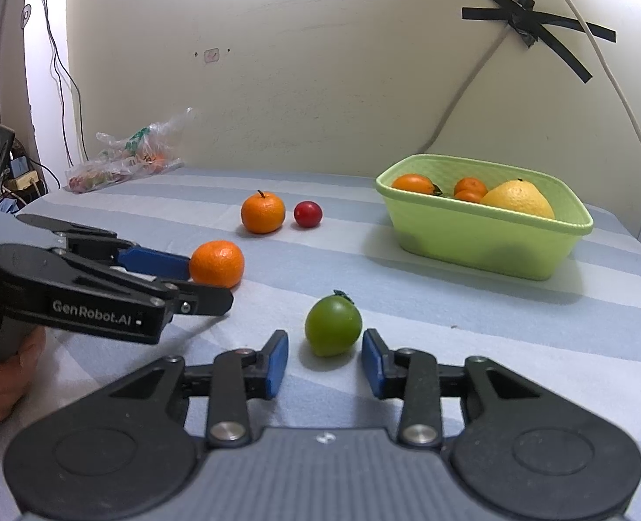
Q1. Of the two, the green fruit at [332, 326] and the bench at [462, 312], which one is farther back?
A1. bench

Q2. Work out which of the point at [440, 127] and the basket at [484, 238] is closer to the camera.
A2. basket at [484, 238]

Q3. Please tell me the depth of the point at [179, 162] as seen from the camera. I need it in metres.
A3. 0.611

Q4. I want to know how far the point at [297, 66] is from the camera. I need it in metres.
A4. 0.443

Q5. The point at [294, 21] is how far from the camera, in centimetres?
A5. 40.3

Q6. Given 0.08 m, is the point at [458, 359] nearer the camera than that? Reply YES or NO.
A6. NO

